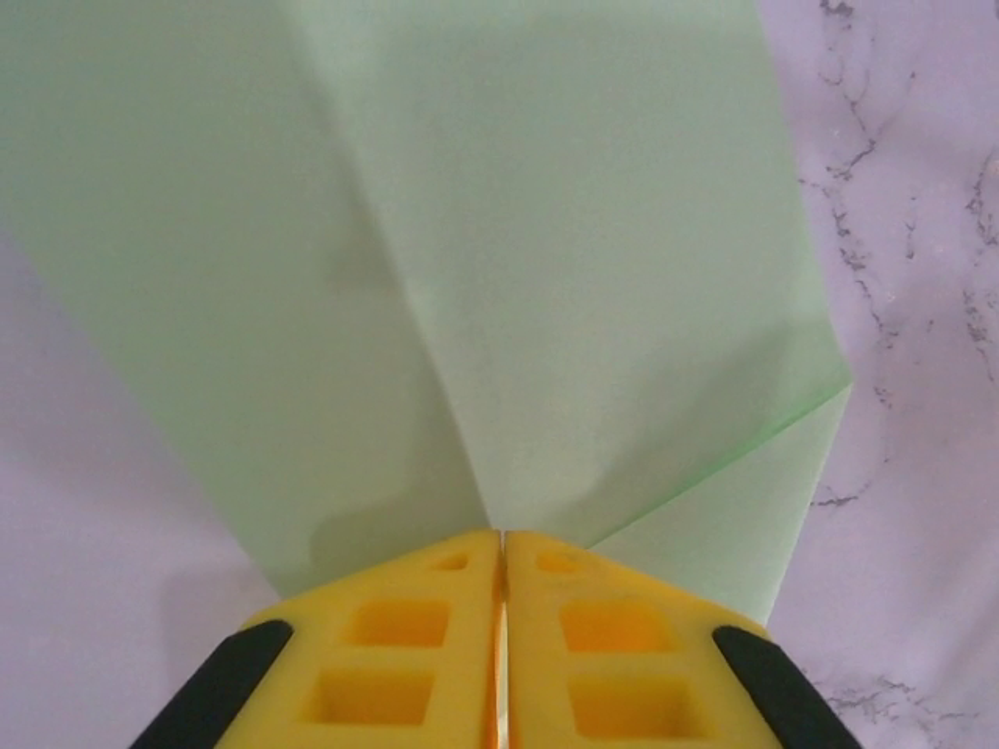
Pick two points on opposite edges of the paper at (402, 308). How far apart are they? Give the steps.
Physical span ≈ 11.2 cm
Edge pixels: (71, 308), (824, 308)
Apparent span = 824 - 71 = 753 px
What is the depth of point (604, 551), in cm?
10.0
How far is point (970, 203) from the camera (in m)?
0.116
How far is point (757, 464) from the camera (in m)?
0.109
